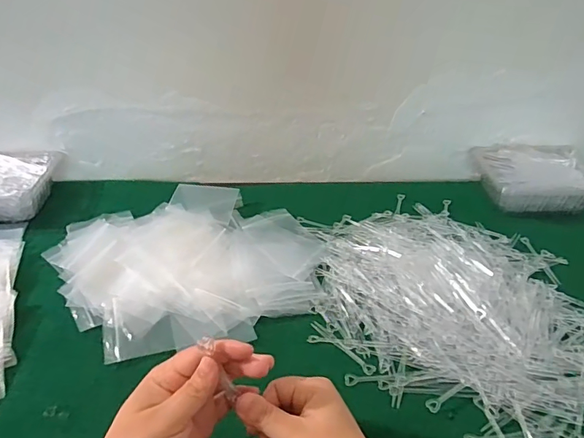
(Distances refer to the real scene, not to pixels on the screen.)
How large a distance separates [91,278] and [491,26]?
621 mm

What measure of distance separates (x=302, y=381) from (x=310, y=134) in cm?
42.9

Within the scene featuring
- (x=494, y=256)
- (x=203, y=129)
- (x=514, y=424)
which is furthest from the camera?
(x=203, y=129)

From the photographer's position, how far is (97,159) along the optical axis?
27.46 inches

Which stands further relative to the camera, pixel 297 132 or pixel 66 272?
pixel 297 132

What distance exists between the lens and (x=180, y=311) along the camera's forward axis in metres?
0.506

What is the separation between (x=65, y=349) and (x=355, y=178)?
46.7 centimetres

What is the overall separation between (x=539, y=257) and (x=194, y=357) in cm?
47.3

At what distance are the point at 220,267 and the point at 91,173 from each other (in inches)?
11.92

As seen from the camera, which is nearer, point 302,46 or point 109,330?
point 109,330

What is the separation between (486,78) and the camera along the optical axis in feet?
2.189

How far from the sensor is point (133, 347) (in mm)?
470

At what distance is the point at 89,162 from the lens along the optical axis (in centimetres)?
69.7

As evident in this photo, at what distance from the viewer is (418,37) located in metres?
0.644

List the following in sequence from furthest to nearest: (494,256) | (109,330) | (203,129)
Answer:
(203,129) > (494,256) > (109,330)

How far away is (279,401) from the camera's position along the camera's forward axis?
0.357 m

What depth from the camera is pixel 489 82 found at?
0.671m

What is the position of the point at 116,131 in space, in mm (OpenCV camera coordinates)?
(-253, -126, 670)

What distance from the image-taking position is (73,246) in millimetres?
558

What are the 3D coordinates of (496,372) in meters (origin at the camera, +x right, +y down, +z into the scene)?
(0.200, 0.150, 0.438)

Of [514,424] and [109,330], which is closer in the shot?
[514,424]

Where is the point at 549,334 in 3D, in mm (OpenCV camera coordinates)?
(274, 122, 475)

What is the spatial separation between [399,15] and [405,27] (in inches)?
0.71
